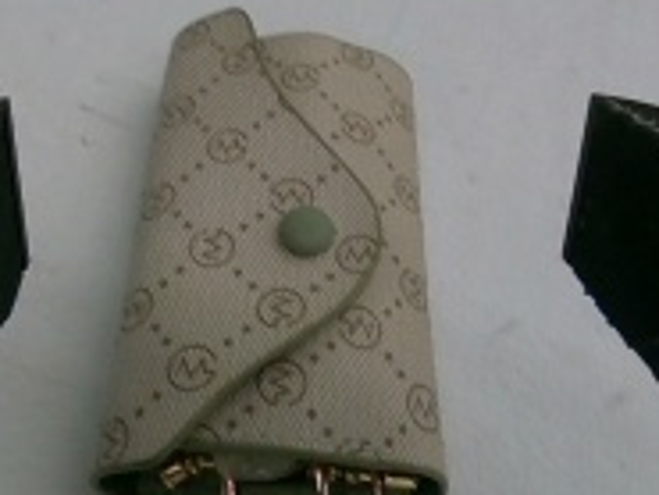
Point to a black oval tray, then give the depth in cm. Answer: This photo doesn't show any black oval tray.
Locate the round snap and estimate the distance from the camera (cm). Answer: (301, 229), 14.1 cm
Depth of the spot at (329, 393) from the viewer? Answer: The z-distance from the camera to the spot at (329, 393) is 13.5 cm.
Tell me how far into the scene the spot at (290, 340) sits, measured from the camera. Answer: In this image, the depth of the spot at (290, 340) is roughly 13.2 cm.
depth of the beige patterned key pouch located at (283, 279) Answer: The camera sees the beige patterned key pouch located at (283, 279) at a depth of 13.9 cm.
